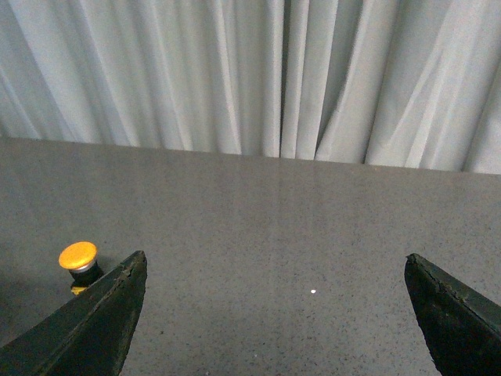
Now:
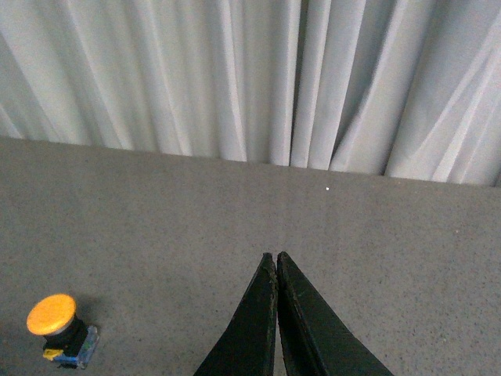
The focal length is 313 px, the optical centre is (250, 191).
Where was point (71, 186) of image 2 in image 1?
[85, 176]
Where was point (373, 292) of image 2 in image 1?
[345, 251]
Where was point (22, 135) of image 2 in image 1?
[40, 136]
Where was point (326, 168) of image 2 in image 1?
[312, 158]
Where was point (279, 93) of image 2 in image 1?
[268, 91]
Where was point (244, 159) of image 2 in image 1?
[239, 152]
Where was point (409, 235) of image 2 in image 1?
[380, 209]
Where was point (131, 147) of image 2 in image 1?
[139, 144]
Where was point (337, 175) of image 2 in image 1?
[321, 163]
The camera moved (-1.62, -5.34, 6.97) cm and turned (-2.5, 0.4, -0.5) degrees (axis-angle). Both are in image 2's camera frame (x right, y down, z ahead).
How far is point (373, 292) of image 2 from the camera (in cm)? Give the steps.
Same point in image 1: (345, 251)
Lens distortion: small
Without the rotation = (345, 251) rotated by (2.5, -0.4, 0.5) degrees = (341, 238)
Shift in y = 238 − 292 = -54 px
Pixels from centre = 238 − 191 = 47 px
Depth = (focal length × move down − pixels from centre × move ahead) / shift = (313 × (-5.34) − 47 × 6.97) / (-54) = (-1671.42 − 327.59) / (-54) = -1999.01 / (-54) = 37.0 cm
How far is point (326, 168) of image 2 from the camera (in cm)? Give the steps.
Same point in image 1: (312, 158)
Lens distortion: small
Without the rotation = (312, 158) rotated by (2.5, -0.4, 0.5) degrees = (310, 145)
Shift in y = 145 − 168 = -23 px
Pixels from centre = 145 − 191 = -46 px
Depth = (focal length × move down − pixels from centre × move ahead) / shift = (313 × (-5.34) − (-46) × 6.97) / (-23) = (-1671.42 − (-320.62)) / (-23) = -1350.8 / (-23) = 58.7 cm
